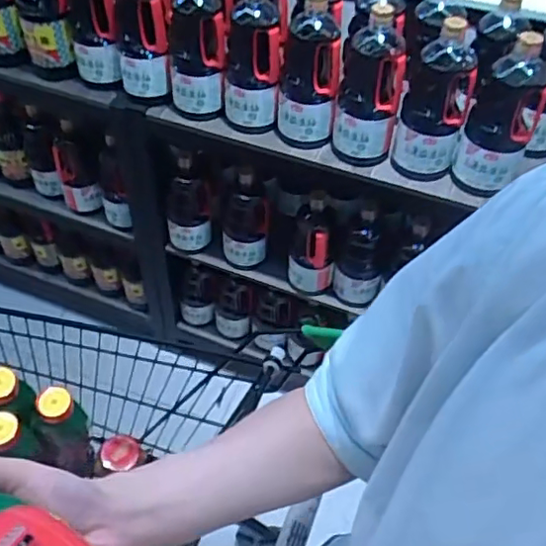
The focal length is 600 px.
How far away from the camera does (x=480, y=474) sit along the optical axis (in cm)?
28.1

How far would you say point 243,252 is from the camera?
1322 millimetres

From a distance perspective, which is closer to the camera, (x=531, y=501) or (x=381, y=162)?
(x=531, y=501)

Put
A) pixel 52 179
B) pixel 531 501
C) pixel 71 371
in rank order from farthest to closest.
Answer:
1. pixel 52 179
2. pixel 71 371
3. pixel 531 501

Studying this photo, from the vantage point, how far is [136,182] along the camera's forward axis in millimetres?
1253

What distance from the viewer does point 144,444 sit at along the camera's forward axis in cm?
106.6

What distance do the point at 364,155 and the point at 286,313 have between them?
0.559 meters

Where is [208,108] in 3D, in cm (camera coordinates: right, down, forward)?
(-11.8, -30.0, 108.2)

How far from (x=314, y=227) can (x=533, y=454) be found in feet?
3.056

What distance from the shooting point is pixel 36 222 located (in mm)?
1545

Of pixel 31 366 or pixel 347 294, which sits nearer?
pixel 31 366

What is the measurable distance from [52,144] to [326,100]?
695mm

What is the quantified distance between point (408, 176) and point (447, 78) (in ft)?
0.566

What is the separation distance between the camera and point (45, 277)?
174.1cm

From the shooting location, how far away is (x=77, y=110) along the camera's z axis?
1.212 meters

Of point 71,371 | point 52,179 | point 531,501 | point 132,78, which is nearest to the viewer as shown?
point 531,501

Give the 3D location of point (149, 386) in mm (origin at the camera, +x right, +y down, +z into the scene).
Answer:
(-190, 174, 920)

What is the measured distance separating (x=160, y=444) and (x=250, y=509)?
659mm

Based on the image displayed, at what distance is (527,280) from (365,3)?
0.937 m

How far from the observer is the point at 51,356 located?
0.956m

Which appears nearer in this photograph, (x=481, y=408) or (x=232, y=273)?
(x=481, y=408)

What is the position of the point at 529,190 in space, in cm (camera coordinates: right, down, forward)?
(12.0, -3.9, 28.0)

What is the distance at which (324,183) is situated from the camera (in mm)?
1338
